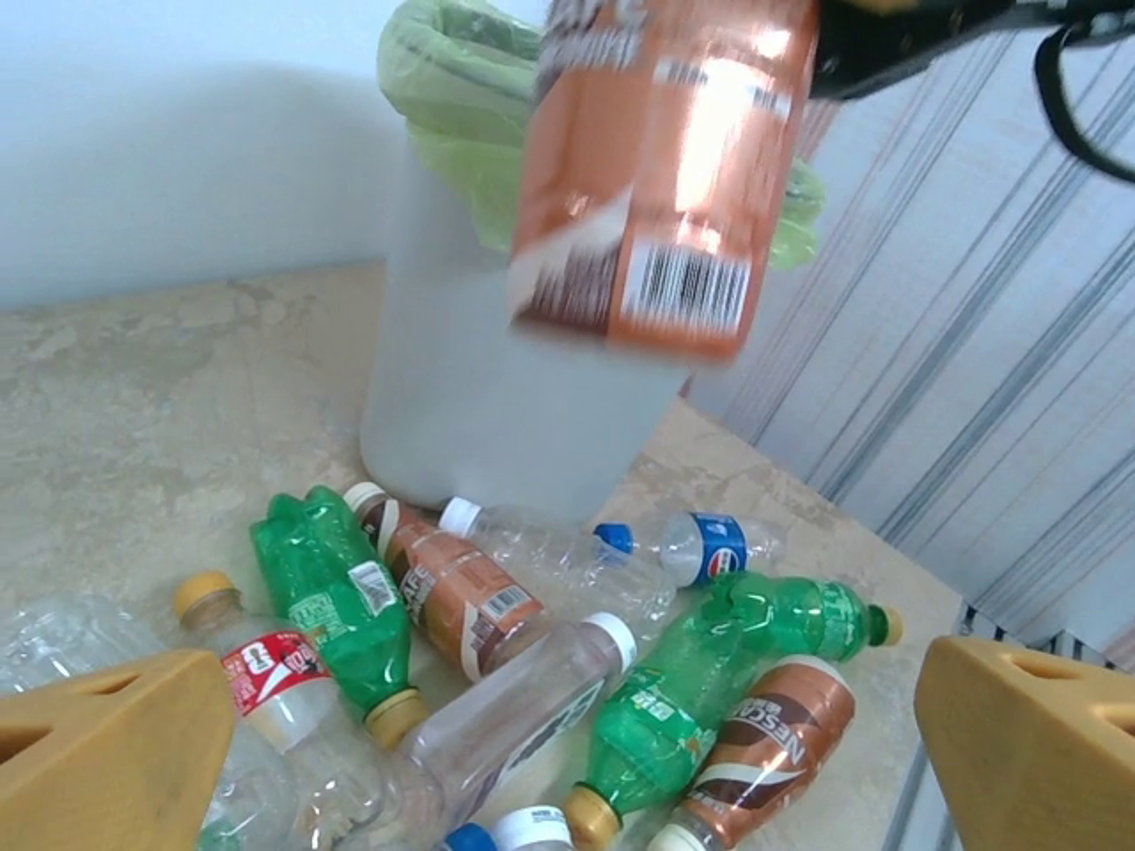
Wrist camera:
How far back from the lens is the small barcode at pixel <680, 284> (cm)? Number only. 13.8
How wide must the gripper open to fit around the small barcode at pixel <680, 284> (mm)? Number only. 15
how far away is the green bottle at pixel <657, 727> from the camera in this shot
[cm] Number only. 37.6
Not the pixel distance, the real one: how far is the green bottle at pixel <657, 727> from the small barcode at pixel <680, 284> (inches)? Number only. 12.2
